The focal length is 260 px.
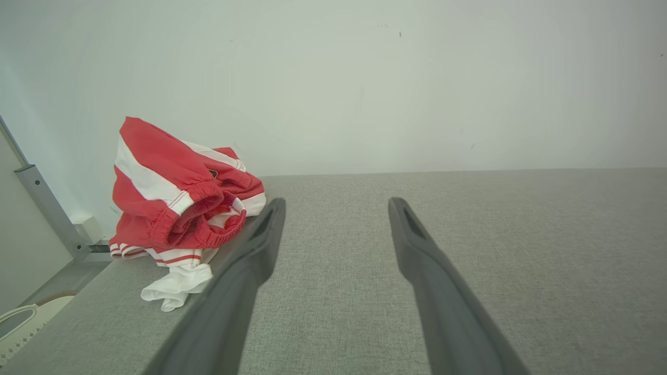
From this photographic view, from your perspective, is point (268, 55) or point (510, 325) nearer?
point (510, 325)

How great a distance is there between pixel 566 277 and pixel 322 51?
56.2cm

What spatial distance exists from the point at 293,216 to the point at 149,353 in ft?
0.684

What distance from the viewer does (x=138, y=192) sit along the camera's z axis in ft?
0.861

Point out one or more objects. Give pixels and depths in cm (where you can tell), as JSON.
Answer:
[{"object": "small white box", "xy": [88, 228], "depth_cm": 76.5}, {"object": "grey metal post", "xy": [46, 208]}]

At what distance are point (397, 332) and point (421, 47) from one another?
1.806 ft

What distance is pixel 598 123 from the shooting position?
0.553 m

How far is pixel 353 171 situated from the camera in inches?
25.86

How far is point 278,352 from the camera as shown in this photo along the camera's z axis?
20.2 centimetres

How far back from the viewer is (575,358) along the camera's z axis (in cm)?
17.7

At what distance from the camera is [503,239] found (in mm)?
279

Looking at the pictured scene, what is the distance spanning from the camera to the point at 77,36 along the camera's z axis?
0.562 m

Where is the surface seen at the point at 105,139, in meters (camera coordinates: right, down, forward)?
(-0.641, -0.166, 0.675)

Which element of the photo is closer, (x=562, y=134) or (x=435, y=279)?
(x=435, y=279)

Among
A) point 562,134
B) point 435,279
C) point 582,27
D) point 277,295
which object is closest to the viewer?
point 435,279

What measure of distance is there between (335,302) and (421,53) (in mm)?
535

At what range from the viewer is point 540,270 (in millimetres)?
241

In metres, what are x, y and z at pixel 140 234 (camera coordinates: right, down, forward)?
(-0.191, 0.035, 0.242)
